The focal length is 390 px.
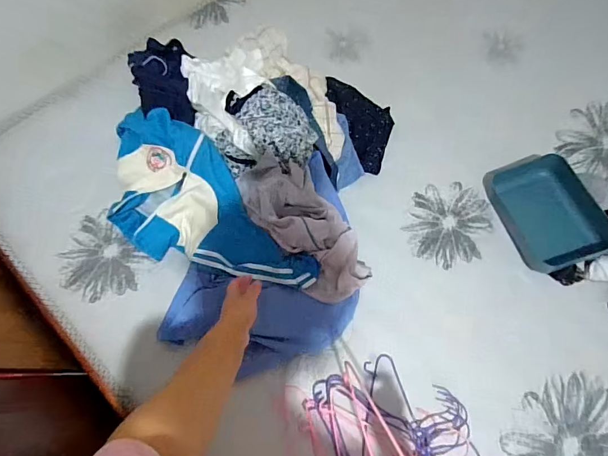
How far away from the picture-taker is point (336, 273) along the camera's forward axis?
0.773m

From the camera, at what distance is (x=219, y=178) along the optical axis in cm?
85.0

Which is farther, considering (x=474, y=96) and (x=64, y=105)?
(x=474, y=96)

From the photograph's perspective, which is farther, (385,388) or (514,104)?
(514,104)

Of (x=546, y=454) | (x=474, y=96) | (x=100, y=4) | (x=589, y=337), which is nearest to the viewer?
(x=546, y=454)

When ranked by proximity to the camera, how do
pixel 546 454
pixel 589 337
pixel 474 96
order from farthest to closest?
pixel 474 96 → pixel 589 337 → pixel 546 454

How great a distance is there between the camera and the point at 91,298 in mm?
842

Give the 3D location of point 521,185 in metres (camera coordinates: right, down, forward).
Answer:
(0.519, -0.100, 0.935)

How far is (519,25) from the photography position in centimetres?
113.7

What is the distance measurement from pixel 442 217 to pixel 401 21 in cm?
60.7

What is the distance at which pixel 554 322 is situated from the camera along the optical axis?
0.860 metres

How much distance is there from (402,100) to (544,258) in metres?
0.519

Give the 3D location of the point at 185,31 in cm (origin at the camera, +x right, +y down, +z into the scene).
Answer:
(-32.3, -53.4, 107.3)

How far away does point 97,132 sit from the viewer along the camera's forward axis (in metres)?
1.052

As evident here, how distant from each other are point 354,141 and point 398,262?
0.321 metres

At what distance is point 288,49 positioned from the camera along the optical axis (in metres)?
1.035

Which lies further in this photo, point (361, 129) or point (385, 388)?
point (361, 129)

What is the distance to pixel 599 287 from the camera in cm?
87.6

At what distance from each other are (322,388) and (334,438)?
93 millimetres

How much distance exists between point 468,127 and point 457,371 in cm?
62.6

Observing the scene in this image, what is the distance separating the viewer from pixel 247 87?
85.2 centimetres

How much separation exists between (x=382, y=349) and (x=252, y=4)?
960 millimetres

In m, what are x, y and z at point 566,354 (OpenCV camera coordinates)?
(0.562, 0.272, 0.840)
